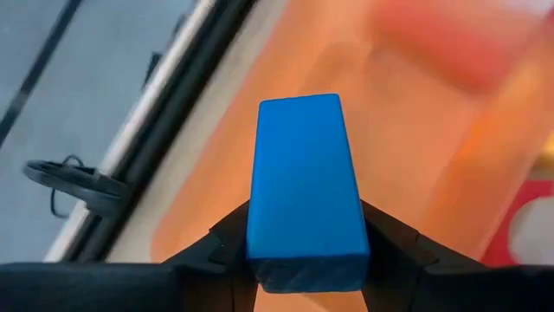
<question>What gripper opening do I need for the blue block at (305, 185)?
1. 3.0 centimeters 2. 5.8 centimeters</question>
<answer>1</answer>
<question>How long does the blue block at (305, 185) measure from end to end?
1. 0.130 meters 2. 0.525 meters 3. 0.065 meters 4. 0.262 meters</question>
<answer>3</answer>
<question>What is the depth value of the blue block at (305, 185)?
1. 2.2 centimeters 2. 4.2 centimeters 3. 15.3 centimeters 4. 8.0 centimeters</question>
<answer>4</answer>
